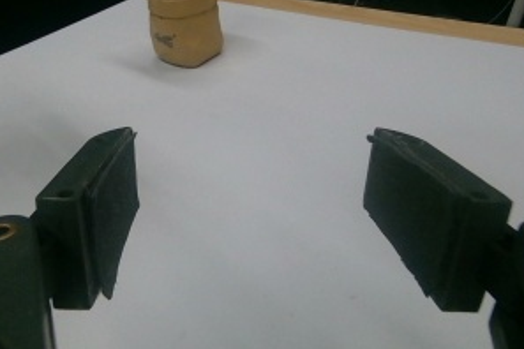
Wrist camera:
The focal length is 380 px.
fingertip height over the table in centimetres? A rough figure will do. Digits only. 12
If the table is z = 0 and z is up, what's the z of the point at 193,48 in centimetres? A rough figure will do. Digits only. 2
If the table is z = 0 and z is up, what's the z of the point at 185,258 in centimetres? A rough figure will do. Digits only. 0
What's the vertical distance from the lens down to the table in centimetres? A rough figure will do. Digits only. 19
